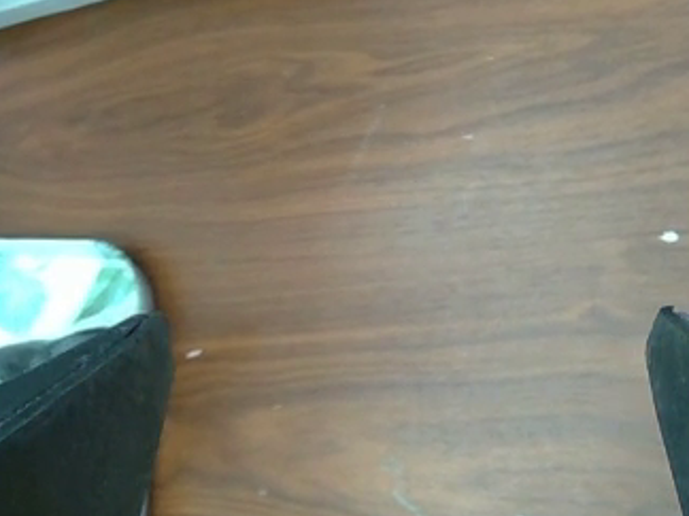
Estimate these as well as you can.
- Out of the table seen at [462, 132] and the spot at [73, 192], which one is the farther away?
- The spot at [73, 192]
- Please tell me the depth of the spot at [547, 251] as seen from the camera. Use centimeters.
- About 36.2 centimeters
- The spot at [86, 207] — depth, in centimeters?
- About 55.0 centimeters
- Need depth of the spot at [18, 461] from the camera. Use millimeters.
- About 98 millimeters
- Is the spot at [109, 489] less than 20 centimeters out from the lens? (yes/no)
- Yes
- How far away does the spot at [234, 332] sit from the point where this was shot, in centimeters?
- About 47.1 centimeters
